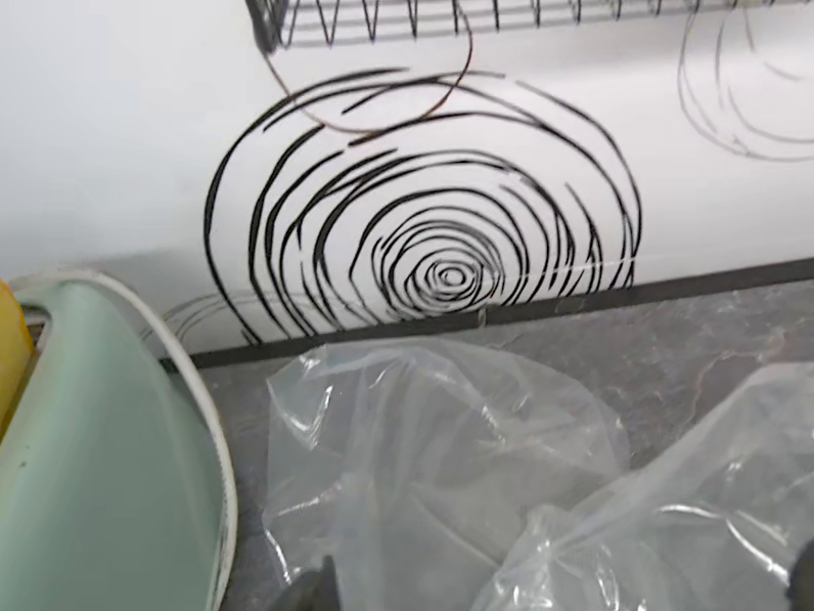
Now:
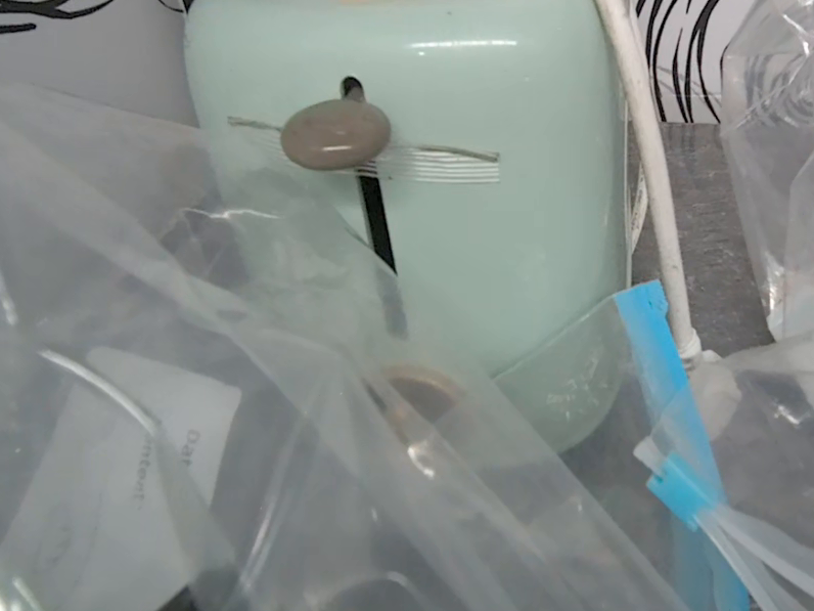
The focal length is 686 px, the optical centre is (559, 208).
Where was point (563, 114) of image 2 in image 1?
out of view
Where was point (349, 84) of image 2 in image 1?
out of view
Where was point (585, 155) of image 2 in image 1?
out of view
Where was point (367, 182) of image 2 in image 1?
out of view
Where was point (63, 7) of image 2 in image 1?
out of view
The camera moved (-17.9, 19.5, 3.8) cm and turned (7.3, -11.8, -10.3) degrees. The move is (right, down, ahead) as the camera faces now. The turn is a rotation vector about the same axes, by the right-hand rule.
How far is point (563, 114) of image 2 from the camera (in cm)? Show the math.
Match in image 1: out of view, so can't triangulate
Depth by eye ≈ 18.3 cm
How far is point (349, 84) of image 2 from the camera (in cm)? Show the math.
Match in image 1: out of view, so can't triangulate
Depth by eye ≈ 17.2 cm
